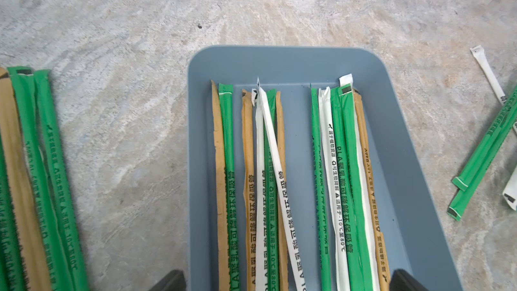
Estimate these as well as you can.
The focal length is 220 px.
The storage box at column 285, row 62 is located eighteen centimetres from the end effector's fingertips.
